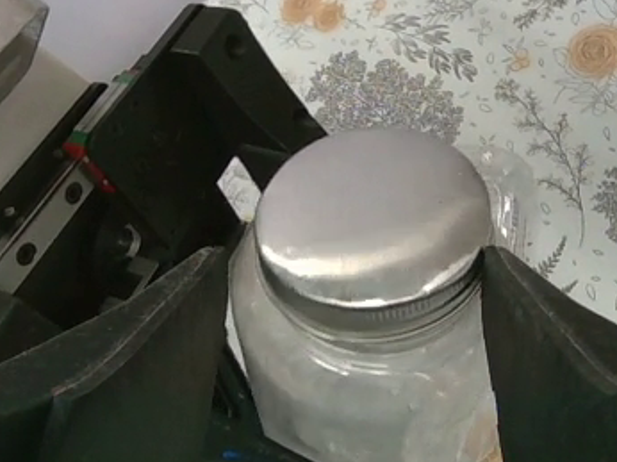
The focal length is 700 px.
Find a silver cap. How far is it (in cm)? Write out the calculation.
Pixel: (371, 222)
Edges: (254, 232), (489, 232)
Span in the image = 489 − 254 = 235 px
Physical span ≈ 5.1 cm
Depth = focal length × physical span / span in the image = 700 × 5.1 / 235 = 15.2 cm
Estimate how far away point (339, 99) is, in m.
0.562
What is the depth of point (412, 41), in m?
0.541
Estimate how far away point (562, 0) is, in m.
0.481
